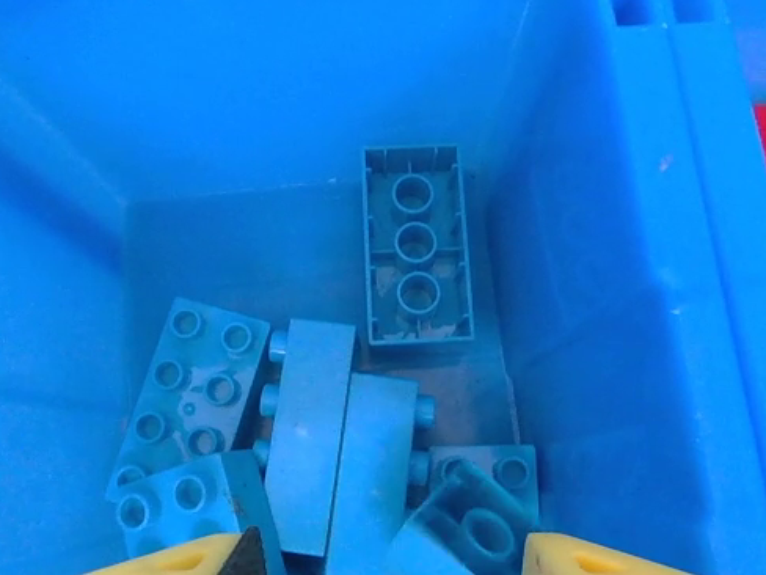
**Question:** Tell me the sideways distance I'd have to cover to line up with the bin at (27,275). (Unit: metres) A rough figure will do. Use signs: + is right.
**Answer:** -0.09

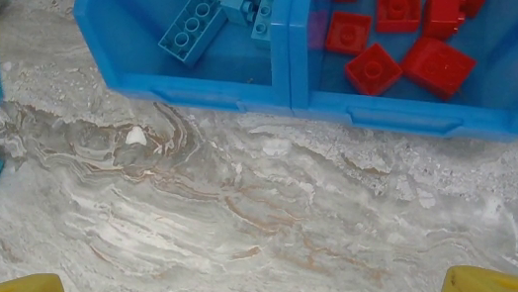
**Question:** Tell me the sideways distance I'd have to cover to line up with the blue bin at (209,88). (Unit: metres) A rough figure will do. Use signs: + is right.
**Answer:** -0.03

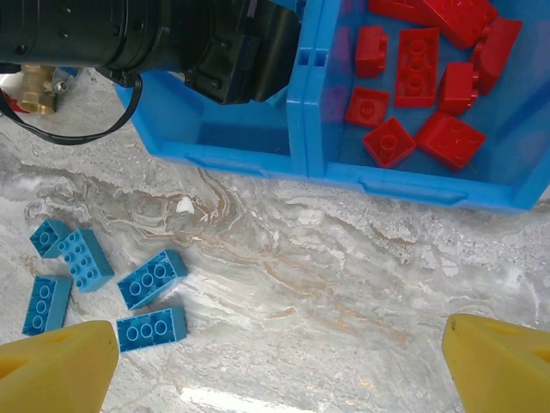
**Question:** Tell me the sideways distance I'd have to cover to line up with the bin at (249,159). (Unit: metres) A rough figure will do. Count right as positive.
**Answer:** -0.02

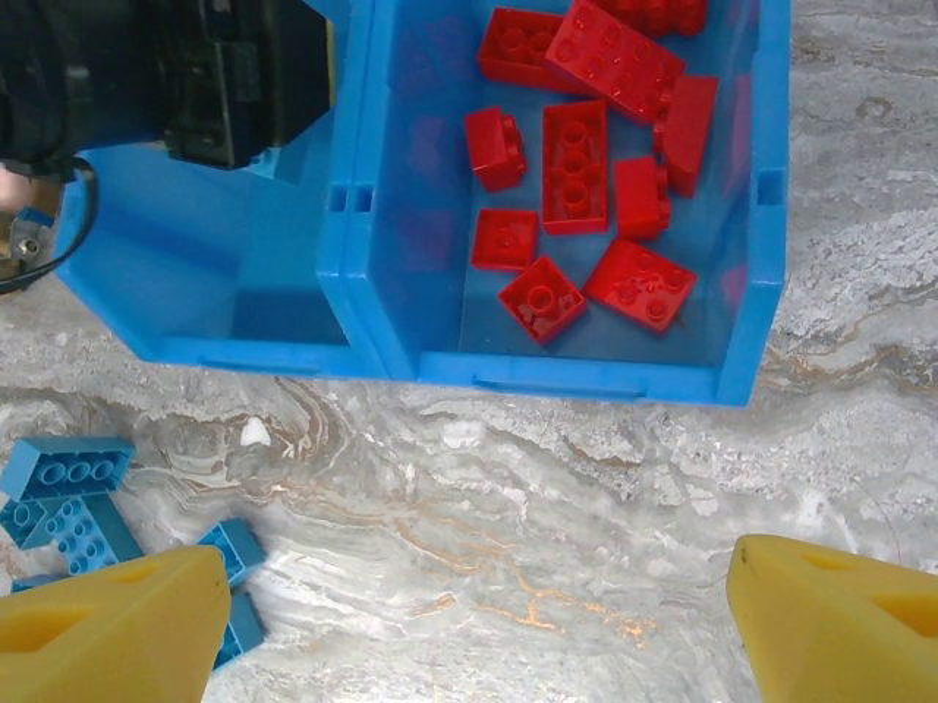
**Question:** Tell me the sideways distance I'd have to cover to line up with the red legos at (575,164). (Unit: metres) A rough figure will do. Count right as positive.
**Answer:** +0.05

